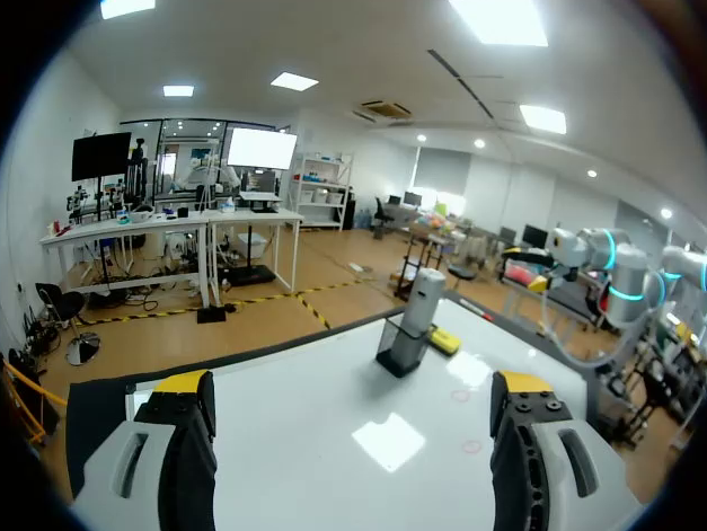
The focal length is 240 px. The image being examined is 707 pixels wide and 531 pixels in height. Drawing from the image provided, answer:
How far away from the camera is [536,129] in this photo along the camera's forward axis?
228.1 centimetres

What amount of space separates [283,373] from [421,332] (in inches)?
9.59

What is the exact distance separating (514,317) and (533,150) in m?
3.034

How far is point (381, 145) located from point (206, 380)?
6.087 m

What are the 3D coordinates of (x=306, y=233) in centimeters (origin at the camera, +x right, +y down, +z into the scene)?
(-89.2, -59.7, 442.8)

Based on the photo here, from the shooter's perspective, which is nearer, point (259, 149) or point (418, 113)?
point (259, 149)

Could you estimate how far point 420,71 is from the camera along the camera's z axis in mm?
2017

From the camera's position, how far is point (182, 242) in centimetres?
243.2

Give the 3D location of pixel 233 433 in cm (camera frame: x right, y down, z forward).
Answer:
(-16.0, 22.2, 23.0)

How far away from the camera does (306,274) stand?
2.710m

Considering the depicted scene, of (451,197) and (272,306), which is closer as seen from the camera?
(272,306)

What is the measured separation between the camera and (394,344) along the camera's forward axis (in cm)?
40.0

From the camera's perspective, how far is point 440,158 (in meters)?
5.050

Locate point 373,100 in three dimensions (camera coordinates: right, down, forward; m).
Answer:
(0.329, -2.766, 3.308)

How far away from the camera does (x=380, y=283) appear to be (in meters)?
2.842

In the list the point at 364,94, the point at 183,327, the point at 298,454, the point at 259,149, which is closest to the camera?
the point at 298,454

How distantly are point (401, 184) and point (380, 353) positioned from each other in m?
6.192

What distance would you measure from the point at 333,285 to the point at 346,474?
7.748ft

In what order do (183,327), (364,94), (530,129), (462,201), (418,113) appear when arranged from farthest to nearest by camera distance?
(462,201), (418,113), (364,94), (530,129), (183,327)

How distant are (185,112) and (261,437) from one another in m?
6.166

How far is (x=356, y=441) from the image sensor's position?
0.865 ft

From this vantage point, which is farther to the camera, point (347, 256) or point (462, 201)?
point (462, 201)

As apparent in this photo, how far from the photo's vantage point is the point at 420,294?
0.373 metres
